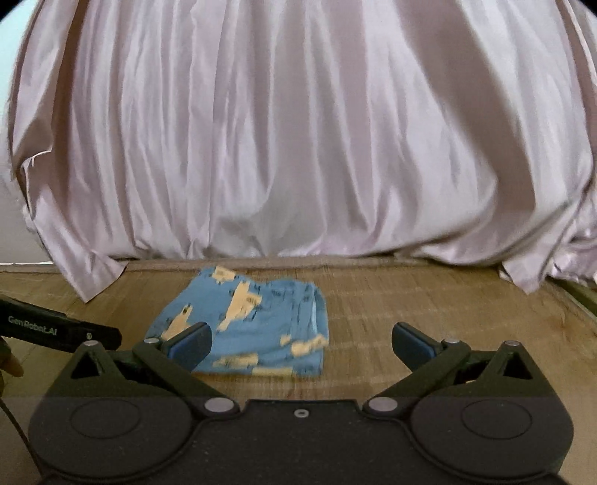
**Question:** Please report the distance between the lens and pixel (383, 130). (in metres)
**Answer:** Approximately 0.47 meters.

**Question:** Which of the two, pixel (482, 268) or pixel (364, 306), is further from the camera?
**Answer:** Pixel (482, 268) is further away.

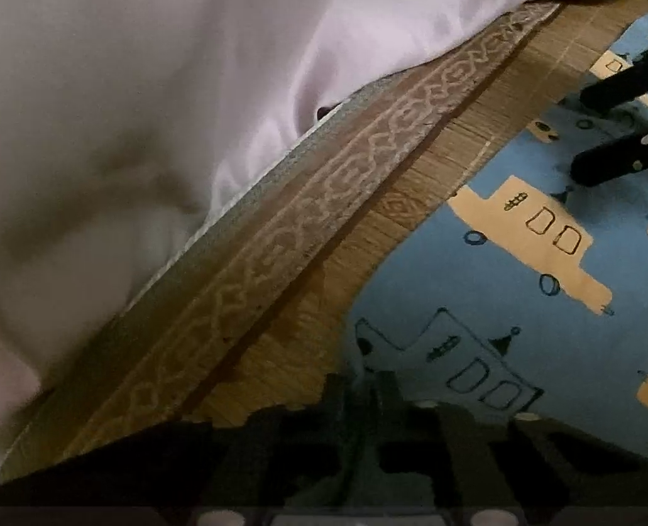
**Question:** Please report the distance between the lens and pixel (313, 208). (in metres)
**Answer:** Approximately 0.20 meters.

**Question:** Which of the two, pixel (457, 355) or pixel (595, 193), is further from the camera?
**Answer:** Pixel (595, 193) is further away.

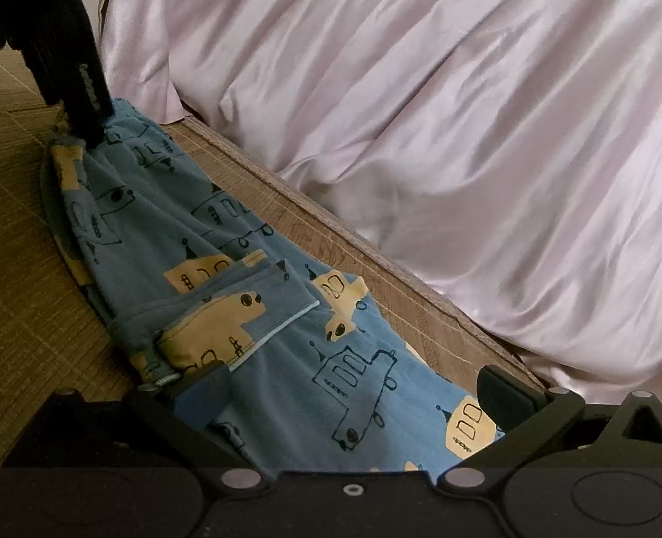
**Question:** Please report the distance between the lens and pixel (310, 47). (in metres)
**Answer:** Approximately 0.42 meters.

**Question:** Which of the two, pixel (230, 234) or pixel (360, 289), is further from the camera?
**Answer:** Pixel (360, 289) is further away.

